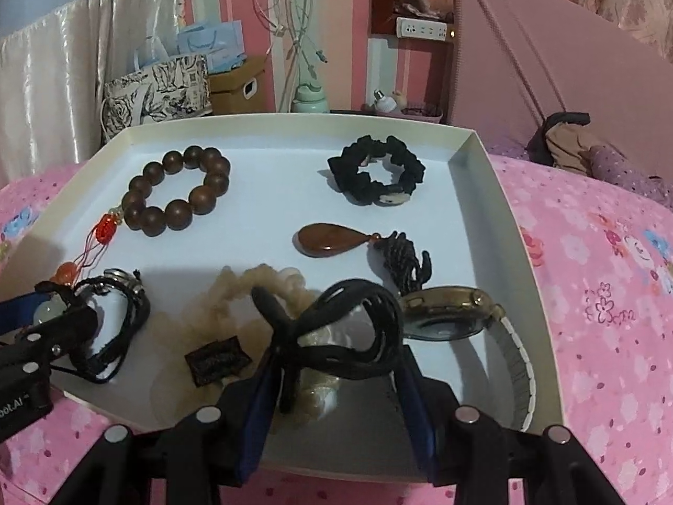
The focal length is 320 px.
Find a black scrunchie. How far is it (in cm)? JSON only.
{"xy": [354, 182], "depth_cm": 21.0}
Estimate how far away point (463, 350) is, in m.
0.145
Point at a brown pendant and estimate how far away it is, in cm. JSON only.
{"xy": [315, 239], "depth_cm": 18.2}
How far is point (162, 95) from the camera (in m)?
0.517
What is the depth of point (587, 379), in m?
0.125
